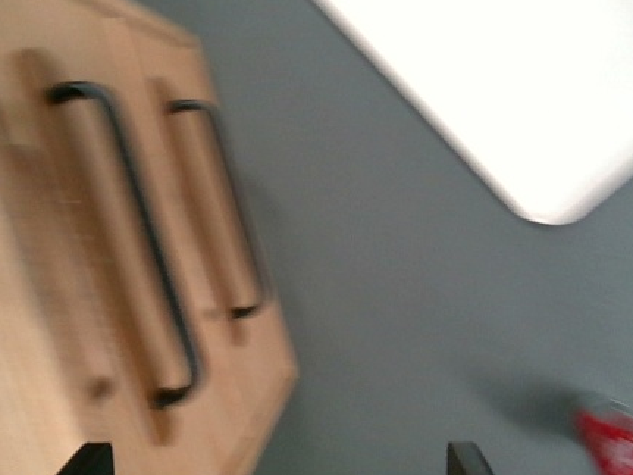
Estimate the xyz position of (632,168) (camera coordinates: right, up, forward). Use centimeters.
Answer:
(27.7, 6.0, 49.9)

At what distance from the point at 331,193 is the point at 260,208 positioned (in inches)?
2.83

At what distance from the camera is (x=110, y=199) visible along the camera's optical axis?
30.1 centimetres

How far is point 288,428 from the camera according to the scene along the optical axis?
1.947 feet

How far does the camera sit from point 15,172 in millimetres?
237

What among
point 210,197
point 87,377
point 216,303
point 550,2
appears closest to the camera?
point 87,377

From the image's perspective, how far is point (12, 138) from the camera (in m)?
0.241

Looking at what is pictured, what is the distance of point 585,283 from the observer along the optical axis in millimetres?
521

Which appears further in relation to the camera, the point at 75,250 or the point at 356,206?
the point at 356,206

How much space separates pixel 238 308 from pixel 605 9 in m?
0.394

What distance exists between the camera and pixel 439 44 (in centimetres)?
50.8

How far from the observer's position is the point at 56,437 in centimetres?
23.6

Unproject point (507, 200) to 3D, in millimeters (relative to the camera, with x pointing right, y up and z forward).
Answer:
(174, 33, 521)

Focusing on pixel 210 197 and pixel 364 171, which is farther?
pixel 364 171

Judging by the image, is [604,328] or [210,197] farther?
[604,328]

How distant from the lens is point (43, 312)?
0.232m

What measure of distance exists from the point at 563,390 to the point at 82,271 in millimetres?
462

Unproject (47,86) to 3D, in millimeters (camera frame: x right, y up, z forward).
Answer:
(-132, 74, 277)

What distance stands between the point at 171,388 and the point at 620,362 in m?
0.431

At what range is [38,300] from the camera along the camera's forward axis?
0.231 metres

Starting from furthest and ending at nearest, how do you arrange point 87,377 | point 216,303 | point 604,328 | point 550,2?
point 604,328, point 550,2, point 216,303, point 87,377

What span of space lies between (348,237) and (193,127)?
0.597ft

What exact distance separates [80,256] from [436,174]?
0.350m
